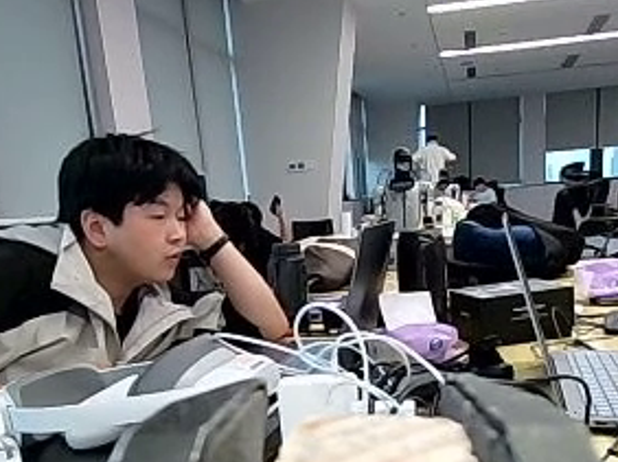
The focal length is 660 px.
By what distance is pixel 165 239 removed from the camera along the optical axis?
1197 millimetres

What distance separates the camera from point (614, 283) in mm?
1458

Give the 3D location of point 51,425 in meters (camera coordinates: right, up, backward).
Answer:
(-0.259, -0.196, -0.666)

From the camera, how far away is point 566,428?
7.2 cm

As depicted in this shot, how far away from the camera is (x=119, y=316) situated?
47.99 inches

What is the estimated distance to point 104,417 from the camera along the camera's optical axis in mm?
653

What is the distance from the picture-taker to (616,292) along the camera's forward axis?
4.715 ft

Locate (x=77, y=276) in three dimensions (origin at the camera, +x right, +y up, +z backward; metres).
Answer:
(-0.368, -0.077, -1.098)

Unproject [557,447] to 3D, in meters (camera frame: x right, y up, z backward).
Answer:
(0.027, -0.024, -0.069)

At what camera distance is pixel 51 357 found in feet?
3.478

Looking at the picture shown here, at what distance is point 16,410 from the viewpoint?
2.212 feet

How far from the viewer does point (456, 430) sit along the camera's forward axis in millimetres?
82
